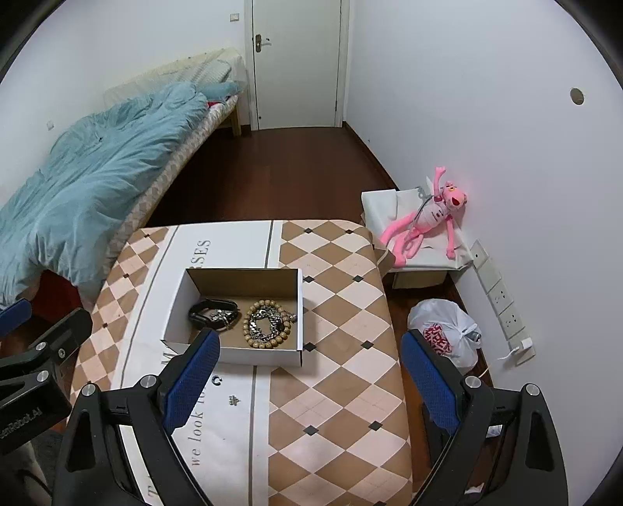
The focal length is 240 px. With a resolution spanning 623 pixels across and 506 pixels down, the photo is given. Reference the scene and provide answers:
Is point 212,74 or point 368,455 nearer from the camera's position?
point 368,455

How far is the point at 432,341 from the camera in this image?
60.7cm

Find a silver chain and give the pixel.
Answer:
(265, 321)

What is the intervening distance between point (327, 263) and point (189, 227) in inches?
12.67

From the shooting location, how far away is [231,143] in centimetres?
192.7

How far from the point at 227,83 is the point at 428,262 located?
1955 mm

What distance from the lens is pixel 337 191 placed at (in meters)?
1.385

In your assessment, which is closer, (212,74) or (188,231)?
(188,231)

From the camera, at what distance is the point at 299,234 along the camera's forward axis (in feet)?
1.562

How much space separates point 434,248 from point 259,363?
0.762 m

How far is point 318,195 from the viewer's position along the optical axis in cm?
135.5

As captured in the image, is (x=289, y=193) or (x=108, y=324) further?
(x=289, y=193)

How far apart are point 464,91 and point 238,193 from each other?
1.293 m

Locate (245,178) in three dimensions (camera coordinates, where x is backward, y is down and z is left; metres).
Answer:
(-1.485, -0.572, 0.427)

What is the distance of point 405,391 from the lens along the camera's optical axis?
66.1cm

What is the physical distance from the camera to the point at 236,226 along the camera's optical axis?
0.491 meters

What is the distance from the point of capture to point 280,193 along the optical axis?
1.367m

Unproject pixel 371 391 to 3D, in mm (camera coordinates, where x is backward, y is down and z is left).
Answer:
(-283, 170, -83)
